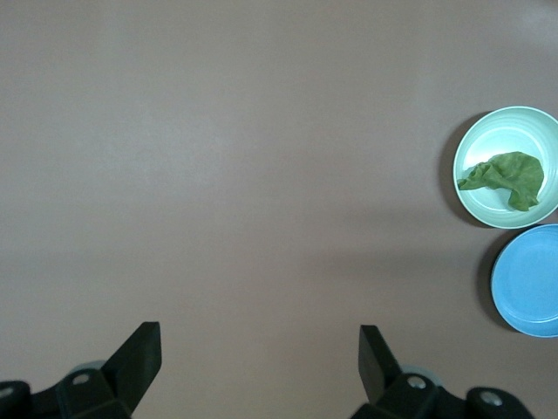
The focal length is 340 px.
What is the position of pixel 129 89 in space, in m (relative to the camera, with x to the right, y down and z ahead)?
(-0.252, -0.204, 0.555)

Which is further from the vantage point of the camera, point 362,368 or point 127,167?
point 127,167

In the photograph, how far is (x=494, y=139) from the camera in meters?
0.564

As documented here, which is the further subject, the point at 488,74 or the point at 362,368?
the point at 488,74

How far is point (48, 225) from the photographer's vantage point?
57.5 centimetres

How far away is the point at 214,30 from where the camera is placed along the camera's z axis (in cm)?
54.7

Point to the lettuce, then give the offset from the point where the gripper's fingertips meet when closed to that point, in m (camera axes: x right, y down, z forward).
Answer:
[510, 177], offset (0.389, -0.121, 0.391)

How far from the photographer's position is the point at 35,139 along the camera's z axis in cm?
56.1

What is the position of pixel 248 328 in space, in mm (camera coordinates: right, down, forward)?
(-60, 203, 595)

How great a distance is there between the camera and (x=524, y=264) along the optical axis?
0.587m

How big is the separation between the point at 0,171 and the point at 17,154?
42 mm

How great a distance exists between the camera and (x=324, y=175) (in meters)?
0.572

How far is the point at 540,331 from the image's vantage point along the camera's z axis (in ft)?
1.939

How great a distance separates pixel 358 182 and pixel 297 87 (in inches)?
7.40

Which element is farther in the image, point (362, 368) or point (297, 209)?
point (297, 209)

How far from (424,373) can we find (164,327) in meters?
0.474

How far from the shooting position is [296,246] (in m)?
0.583

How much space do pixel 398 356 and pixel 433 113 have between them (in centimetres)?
42.8
